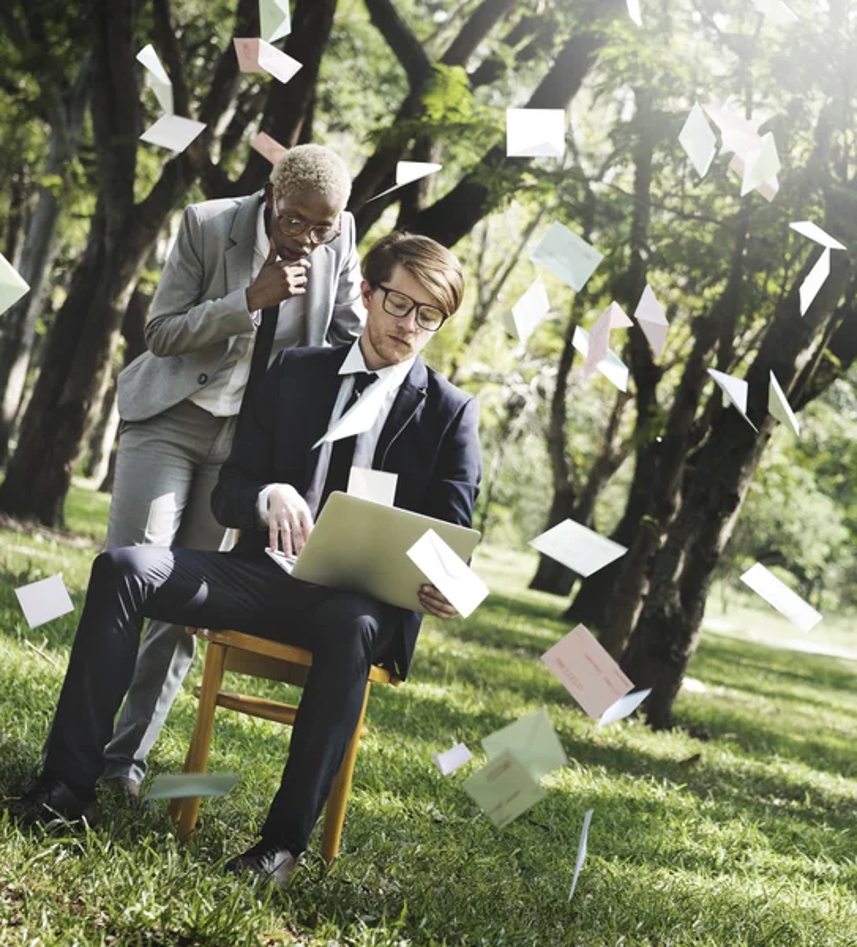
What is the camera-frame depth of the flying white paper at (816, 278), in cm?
609.6
